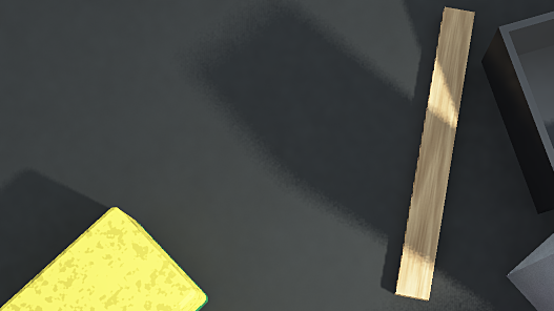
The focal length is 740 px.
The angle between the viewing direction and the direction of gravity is 16°.
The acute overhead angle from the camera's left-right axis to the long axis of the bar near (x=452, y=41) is 78°.
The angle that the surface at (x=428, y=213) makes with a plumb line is 90°.
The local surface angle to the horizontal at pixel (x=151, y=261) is 1°.
